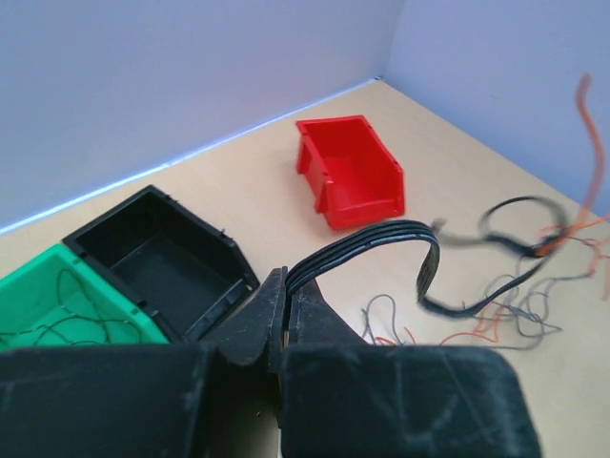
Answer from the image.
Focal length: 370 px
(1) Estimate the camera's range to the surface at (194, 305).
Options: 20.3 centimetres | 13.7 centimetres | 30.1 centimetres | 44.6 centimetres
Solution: 44.6 centimetres
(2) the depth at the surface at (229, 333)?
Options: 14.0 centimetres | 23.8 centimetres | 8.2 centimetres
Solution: 8.2 centimetres
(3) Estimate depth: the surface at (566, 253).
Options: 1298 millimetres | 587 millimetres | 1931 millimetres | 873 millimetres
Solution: 587 millimetres
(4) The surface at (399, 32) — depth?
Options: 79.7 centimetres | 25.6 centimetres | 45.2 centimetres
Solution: 79.7 centimetres
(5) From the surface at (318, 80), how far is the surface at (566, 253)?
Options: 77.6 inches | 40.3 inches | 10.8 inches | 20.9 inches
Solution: 20.9 inches
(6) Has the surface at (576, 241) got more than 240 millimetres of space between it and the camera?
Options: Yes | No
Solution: Yes
